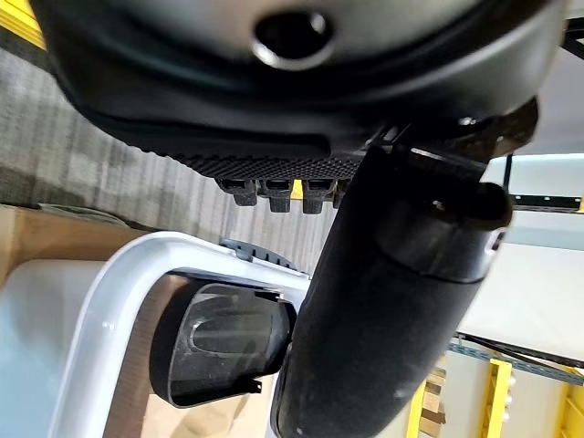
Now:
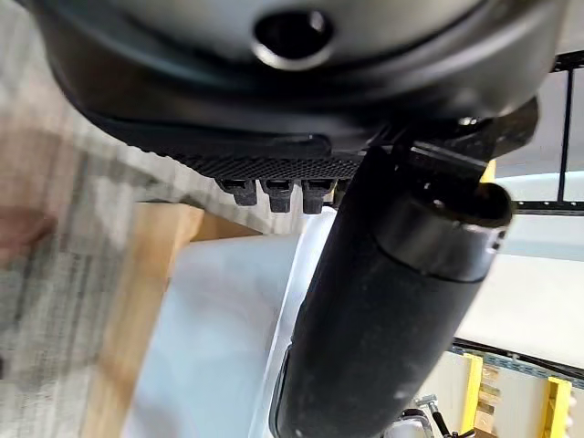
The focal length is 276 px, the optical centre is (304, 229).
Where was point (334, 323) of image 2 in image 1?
on the gripper
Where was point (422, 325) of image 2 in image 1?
on the gripper
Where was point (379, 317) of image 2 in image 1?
on the gripper
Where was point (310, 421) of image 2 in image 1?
on the gripper
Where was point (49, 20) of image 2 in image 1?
on the gripper
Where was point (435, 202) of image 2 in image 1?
on the gripper
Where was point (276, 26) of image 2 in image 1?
on the gripper
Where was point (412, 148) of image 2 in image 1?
on the gripper
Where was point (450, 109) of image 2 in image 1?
on the gripper
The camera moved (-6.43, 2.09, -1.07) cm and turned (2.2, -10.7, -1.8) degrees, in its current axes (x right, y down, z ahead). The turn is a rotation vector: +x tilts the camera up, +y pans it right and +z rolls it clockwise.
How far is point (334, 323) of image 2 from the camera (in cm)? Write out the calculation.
Match in image 1: it moves with the camera, so can't triangulate
Depth ≈ 7.0 cm
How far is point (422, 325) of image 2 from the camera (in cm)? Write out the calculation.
Match in image 1: it moves with the camera, so can't triangulate
Depth ≈ 6.5 cm
